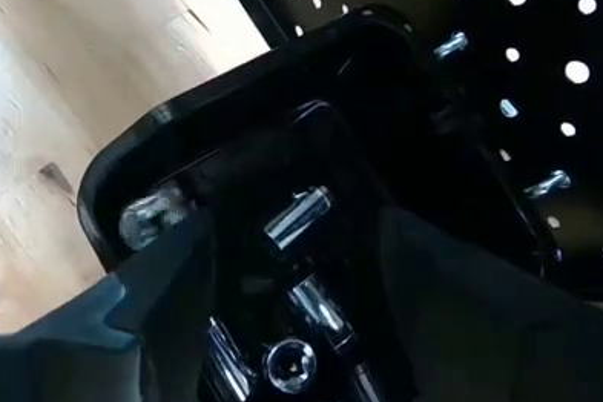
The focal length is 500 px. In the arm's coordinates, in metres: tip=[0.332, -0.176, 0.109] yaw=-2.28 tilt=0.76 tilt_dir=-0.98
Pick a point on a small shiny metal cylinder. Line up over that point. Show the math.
Small shiny metal cylinder: pixel (310, 206)
Spot straight below the gripper: (246, 260)
Error right in the picture ≈ 0.024 m
Error up in the picture ≈ 0.020 m
Picture right, in the arm's axes = (cos(yaw), sin(yaw)) = (cos(-2.28), sin(-2.28)) = (-0.651, -0.759)
Picture up, in the arm's axes = (-sin(yaw), cos(yaw)) = (0.759, -0.651)
Move = error right * picture right + error up * picture up = 0.024 * (-0.651, -0.759) + 0.020 * (0.759, -0.651) = (0.000, -0.031) m
New position = tip + move = (0.332, -0.176) + (0.000, -0.031) = (0.332, -0.207) m
Length of the move = sqrt(0.000^2 + (-0.031)^2) = 0.031 m
Lined up already (within 0.02 m)? 0.031 >= 0.02, so no
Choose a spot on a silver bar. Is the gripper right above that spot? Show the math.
Silver bar: pixel (232, 378)
Spot straight below the gripper: (246, 260)
Error right in the picture ≈ -0.004 m
Error up in the picture ≈ -0.034 m
Picture right, in the arm's axes = (cos(yaw), sin(yaw)) = (cos(-2.28), sin(-2.28)) = (-0.651, -0.759)
Picture up, in the arm's axes = (-sin(yaw), cos(yaw)) = (0.759, -0.651)
Move = error right * picture right + error up * picture up = -0.004 * (-0.651, -0.759) + (-0.034) * (0.759, -0.651) = (-0.023, 0.025) m
New position = tip + move = (0.332, -0.176) + (-0.023, 0.025) = (0.309, -0.151) m
Length of the move = sqrt((-0.023)^2 + 0.025^2) = 0.034 m
Lined up (within 0.02 m)? 0.034 >= 0.02, so no
